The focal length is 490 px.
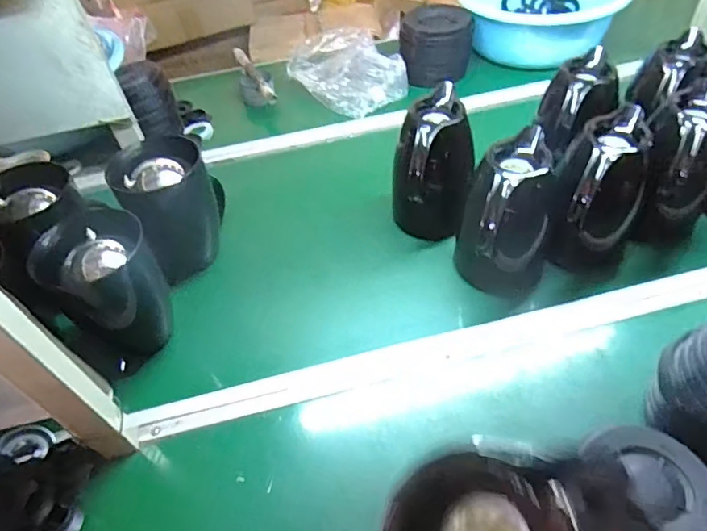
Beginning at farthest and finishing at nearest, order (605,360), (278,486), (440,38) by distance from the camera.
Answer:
1. (440,38)
2. (605,360)
3. (278,486)

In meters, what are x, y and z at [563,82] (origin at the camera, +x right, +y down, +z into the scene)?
(0.313, -0.273, 0.736)

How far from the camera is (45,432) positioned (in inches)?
24.05

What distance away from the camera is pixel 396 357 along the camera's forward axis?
2.143 ft

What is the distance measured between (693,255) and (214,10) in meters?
1.495

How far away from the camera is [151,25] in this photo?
1493mm

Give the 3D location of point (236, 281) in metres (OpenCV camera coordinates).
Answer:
(-0.184, 0.025, 0.772)

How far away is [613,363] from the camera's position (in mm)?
625

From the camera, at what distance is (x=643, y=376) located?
0.610 m

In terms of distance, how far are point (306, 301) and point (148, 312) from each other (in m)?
0.226

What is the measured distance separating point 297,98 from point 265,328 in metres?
0.627

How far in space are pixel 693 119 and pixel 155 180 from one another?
2.371 ft

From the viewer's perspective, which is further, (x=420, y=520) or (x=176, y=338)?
(x=176, y=338)

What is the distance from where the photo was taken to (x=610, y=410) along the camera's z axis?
1.924 feet

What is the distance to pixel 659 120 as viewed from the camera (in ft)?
2.243

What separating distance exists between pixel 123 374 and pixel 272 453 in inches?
9.94

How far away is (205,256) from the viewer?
768mm

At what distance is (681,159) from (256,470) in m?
0.648

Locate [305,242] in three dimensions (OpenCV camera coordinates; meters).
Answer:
(-0.082, -0.039, 0.830)

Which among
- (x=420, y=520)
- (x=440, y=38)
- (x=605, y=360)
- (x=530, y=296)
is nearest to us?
(x=420, y=520)

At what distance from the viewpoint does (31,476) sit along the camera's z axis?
56.8 cm

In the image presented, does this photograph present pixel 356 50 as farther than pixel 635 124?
Yes

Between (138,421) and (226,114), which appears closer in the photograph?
(138,421)
